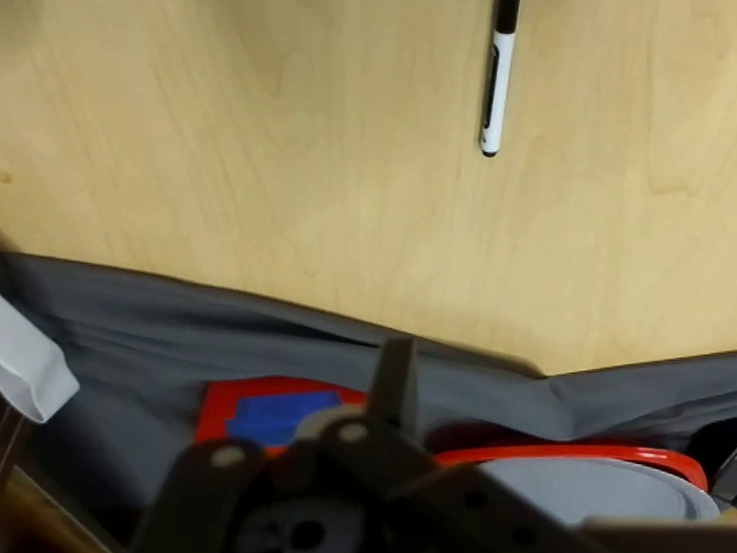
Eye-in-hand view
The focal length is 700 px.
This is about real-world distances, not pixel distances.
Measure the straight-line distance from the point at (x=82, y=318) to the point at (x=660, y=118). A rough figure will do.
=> 383 mm.
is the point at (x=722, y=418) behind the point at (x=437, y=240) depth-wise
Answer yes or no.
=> Yes.
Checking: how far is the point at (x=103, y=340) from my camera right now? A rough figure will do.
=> 513 mm.
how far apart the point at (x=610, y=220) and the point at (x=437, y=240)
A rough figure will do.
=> 111 mm.
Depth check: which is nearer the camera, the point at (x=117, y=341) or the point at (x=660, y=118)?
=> The point at (x=660, y=118).
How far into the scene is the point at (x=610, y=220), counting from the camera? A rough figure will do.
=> 426 mm.
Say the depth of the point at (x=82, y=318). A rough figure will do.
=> 491 mm.
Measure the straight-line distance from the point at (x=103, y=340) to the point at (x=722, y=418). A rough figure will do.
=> 475 mm.
